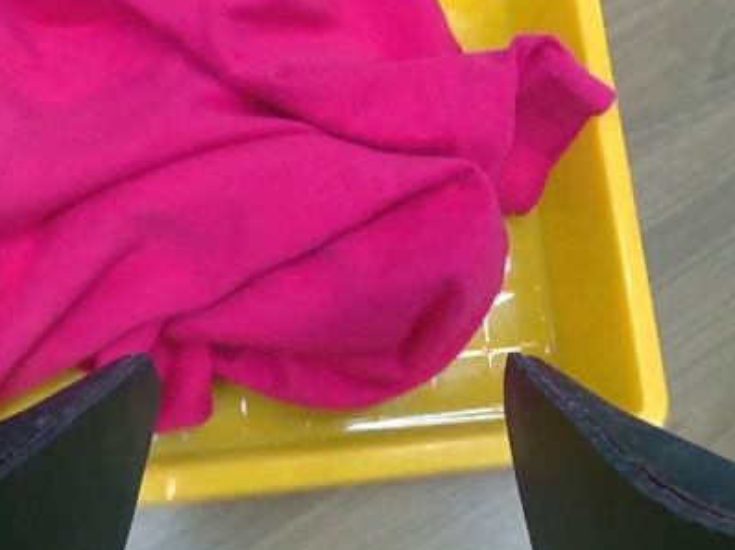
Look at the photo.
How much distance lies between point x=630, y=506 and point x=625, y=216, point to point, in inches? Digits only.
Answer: 8.7
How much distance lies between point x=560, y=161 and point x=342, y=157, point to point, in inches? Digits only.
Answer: 4.3
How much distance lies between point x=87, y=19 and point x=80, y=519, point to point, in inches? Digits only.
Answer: 10.0
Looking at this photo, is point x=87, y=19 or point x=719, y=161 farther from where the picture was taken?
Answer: point x=719, y=161
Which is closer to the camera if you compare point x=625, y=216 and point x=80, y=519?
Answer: point x=80, y=519
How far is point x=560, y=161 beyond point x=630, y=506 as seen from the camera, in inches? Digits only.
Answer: 9.4
